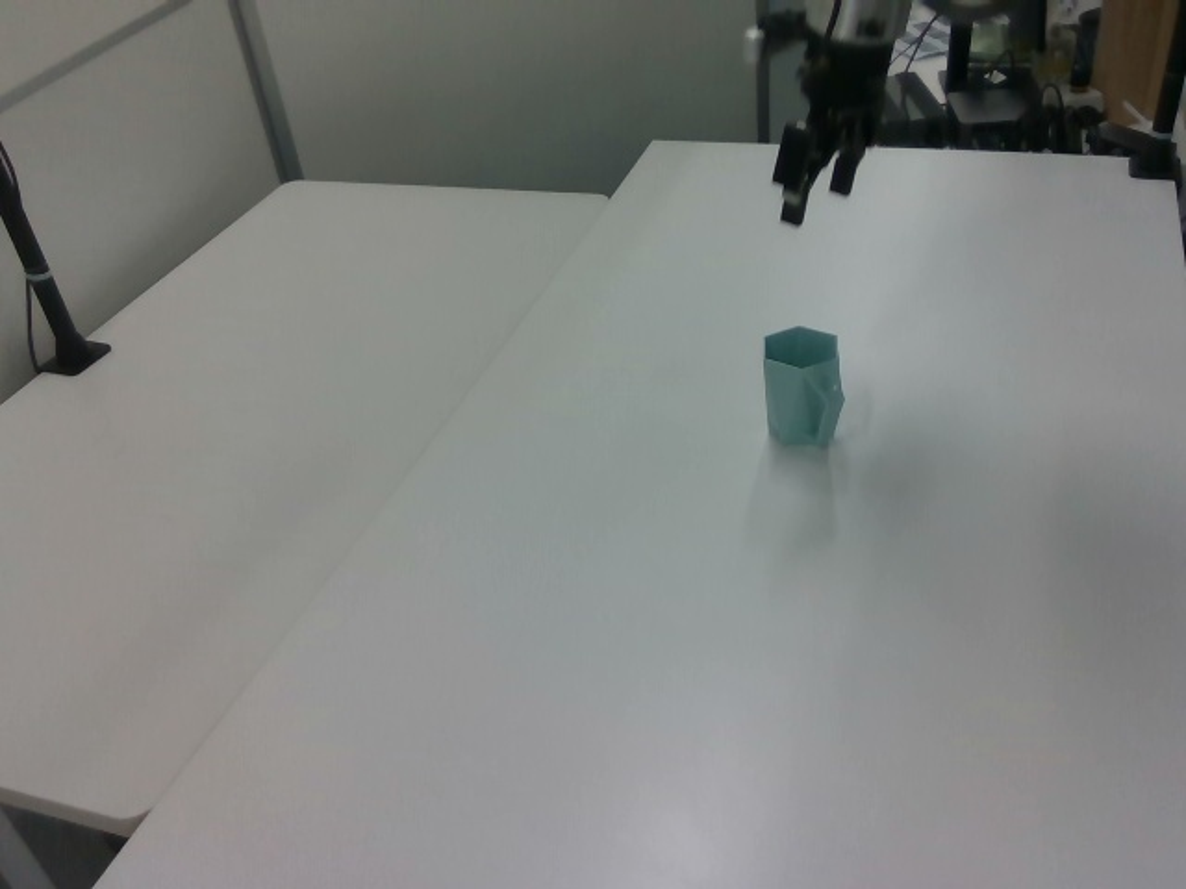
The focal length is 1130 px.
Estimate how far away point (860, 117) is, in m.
1.045
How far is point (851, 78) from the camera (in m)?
0.988
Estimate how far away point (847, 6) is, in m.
0.948
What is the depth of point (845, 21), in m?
0.956
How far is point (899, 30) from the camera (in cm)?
97.1
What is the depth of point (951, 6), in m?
0.849
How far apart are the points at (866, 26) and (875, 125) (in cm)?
15.4
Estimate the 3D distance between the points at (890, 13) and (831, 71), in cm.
6.7
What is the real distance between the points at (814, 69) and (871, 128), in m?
0.123
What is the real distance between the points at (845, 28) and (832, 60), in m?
0.038
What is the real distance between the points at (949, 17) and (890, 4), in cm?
9.4
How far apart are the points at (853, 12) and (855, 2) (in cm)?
0.8
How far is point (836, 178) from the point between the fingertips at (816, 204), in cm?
4.6
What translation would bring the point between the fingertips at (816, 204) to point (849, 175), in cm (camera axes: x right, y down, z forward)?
3.5, -3.2, 1.2
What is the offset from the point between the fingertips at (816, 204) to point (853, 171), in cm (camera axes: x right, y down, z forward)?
3.8, -3.4, 0.7
